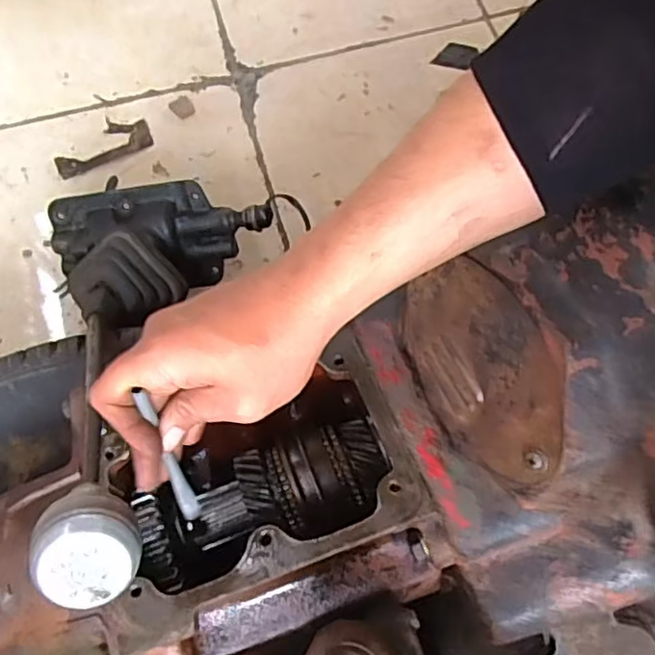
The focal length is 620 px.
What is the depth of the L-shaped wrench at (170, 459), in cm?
37.8
